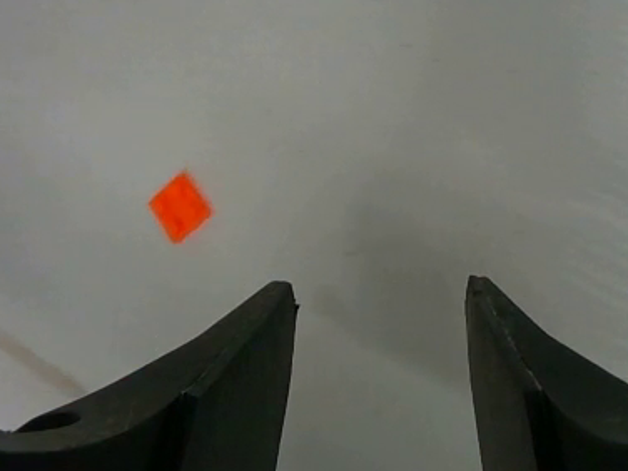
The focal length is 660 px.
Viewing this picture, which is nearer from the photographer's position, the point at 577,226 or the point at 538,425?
the point at 538,425

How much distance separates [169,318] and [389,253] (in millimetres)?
78

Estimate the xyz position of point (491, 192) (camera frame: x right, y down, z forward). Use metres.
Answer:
(0.047, -0.011, 0.170)

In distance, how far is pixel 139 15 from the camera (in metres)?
0.212

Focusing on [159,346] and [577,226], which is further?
[159,346]

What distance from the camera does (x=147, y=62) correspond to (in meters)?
0.212

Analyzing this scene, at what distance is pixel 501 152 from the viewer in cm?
16.8

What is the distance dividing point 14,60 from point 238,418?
0.594 feet

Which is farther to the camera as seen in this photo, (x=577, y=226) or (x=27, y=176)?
(x=27, y=176)

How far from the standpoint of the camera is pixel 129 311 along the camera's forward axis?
226 mm

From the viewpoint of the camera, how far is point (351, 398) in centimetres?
19.5

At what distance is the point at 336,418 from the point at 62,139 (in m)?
0.128

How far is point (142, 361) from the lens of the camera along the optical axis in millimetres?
226

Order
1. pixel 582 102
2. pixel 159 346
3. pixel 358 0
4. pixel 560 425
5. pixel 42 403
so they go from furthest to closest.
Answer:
pixel 42 403
pixel 159 346
pixel 358 0
pixel 582 102
pixel 560 425

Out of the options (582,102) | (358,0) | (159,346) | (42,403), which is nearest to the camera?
(582,102)

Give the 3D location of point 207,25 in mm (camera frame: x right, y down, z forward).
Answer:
(-31, -63, 201)

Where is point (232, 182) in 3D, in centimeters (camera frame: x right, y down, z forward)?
(-2.4, -1.6, 20.4)

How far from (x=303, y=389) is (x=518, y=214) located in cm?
8.3

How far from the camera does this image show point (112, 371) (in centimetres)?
23.2

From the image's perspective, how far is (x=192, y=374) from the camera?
0.312ft

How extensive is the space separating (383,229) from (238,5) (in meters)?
0.079

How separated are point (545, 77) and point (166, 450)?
13.0 centimetres

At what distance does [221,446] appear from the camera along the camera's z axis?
0.312ft
